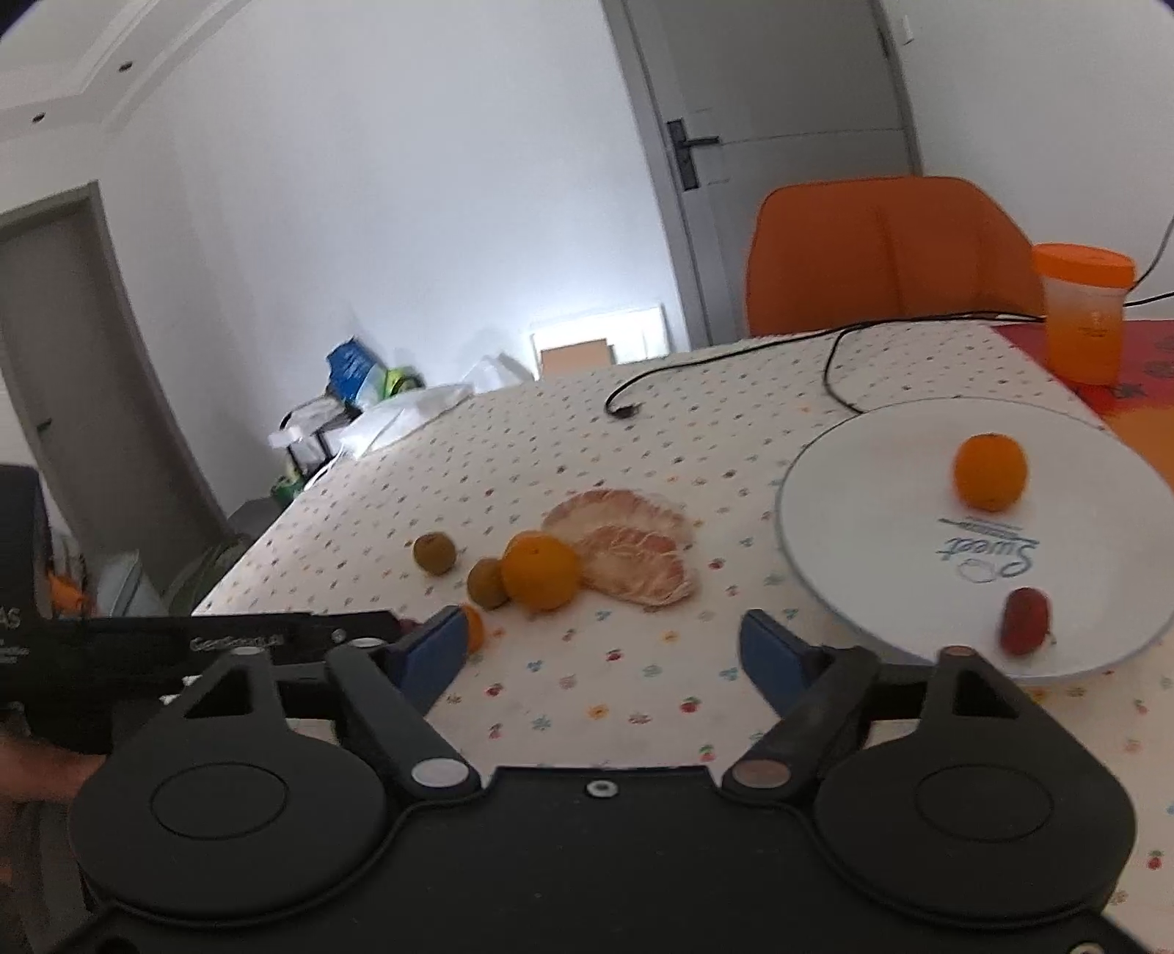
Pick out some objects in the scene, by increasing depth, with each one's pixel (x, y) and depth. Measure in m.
- red date: [1024, 627], 0.150 m
- orange fruit: [990, 471], 0.219 m
- white plate: [870, 517], 0.247 m
- orange fruit: [475, 621], 0.257 m
- orange fruit: [540, 572], 0.259 m
- peeled pomelo segment: [634, 564], 0.263 m
- small brown fruit: [485, 585], 0.275 m
- peeled pomelo segment: [583, 514], 0.312 m
- small brown fruit: [435, 552], 0.315 m
- white plastic bag: [393, 418], 0.558 m
- orange chair: [826, 255], 0.672 m
- gray door: [752, 99], 1.317 m
- white plastic bag: [489, 373], 1.725 m
- blue snack bag: [357, 377], 1.813 m

